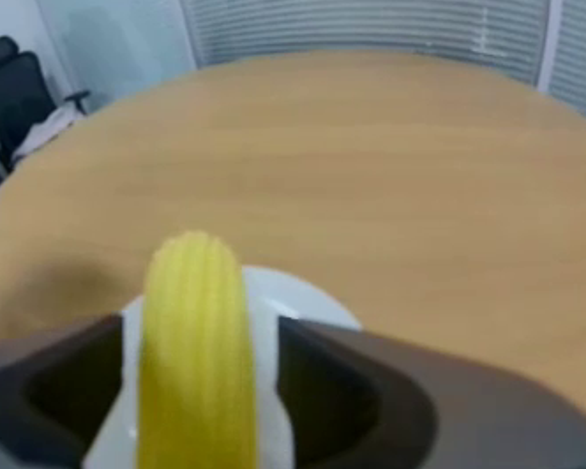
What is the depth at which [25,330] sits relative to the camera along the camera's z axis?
11.9cm

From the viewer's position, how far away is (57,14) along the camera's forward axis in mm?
739

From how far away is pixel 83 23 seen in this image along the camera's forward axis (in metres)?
0.78

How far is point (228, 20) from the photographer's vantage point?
680mm

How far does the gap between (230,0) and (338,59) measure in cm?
41.3

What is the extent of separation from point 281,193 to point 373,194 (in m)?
0.07

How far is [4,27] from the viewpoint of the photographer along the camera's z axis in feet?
2.01

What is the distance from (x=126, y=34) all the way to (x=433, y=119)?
1227 millimetres

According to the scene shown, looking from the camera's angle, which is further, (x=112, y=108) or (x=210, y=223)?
(x=112, y=108)

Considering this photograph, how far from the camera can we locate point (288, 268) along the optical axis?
17.6 centimetres

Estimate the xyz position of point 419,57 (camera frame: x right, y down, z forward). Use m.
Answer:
(0.336, -0.401, 0.581)

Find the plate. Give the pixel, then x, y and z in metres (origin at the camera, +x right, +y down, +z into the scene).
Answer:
(320, 297), at (0.016, 0.035, 0.158)

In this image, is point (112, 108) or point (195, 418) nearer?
point (195, 418)

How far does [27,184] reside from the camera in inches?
9.81

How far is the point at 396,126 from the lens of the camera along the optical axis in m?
0.32

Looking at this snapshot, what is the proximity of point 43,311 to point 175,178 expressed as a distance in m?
0.17

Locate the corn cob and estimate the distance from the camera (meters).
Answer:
(196, 401), 0.078 meters

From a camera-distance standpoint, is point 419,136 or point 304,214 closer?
point 304,214

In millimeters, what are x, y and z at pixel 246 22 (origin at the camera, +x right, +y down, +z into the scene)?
(-97, -658, 674)
